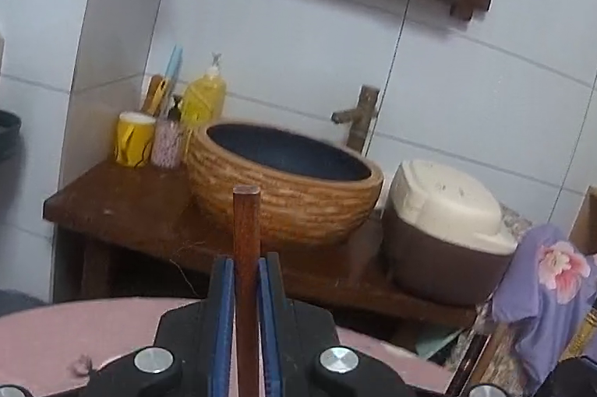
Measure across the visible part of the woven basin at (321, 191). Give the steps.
Real size ≈ 34.3 cm
Edge pixels: (186, 157), (368, 214)
Size in pixels = √((368 − 186)² + (214 − 157)²) = 191 px
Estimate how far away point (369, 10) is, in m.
1.10
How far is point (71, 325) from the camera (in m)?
0.50
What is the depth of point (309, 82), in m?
1.16
